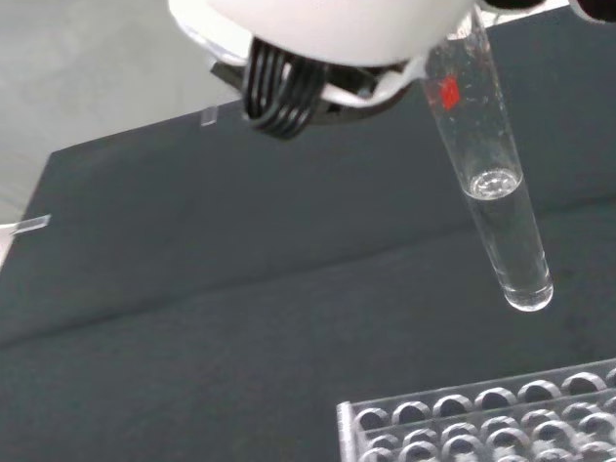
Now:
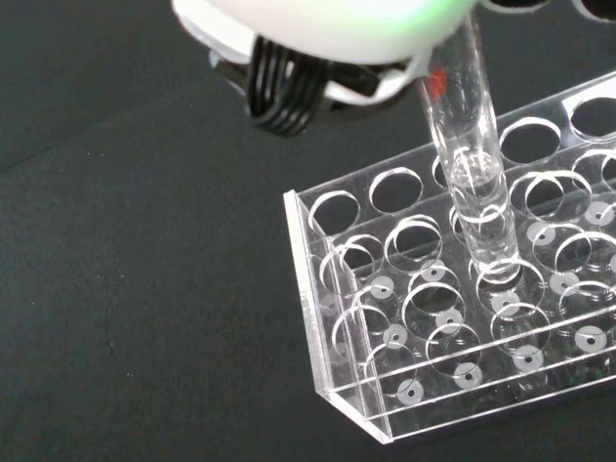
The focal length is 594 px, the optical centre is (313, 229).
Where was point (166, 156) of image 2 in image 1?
[243, 334]
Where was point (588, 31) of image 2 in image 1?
[551, 310]
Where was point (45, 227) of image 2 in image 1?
[142, 371]
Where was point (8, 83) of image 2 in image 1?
[122, 244]
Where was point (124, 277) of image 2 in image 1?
[201, 425]
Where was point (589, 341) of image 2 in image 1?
out of view
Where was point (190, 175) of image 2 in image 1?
[260, 353]
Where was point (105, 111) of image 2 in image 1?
[199, 286]
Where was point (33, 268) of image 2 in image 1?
[130, 403]
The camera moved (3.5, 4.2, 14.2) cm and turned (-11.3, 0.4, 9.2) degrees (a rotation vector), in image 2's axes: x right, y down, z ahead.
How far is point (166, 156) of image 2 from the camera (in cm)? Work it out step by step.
Match in image 1: (243, 334)
Lens distortion: small
Corrected for the turn = (243, 334) rotated by (11.3, -0.4, -9.2) degrees = (248, 226)
Disparity in x = 248 - 166 = 82 px
Pixels from centre = 248 - 313 = -65 px
Depth = (focal length * move right - pixels from centre * move ahead) / disparity = (594 * 3.5 - (-65) * 14.2) / 82 = (2079 - (-923)) / 82 = 3002 / 82 = 36.6 cm
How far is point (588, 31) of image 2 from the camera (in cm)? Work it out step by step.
Match in image 1: (551, 310)
Lens distortion: small
Corrected for the turn = (551, 310) rotated by (11.3, -0.4, -9.2) degrees = (546, 154)
Disparity in y = 154 - 31 = 123 px
Pixels from centre = 154 - 229 = -75 px
Depth = (focal length * move down - pixels from centre * move ahead) / disparity = (594 * 4.2 - (-75) * 14.2) / 123 = (2494.8 - (-1065)) / 123 = 3559.8 / 123 = 28.9 cm
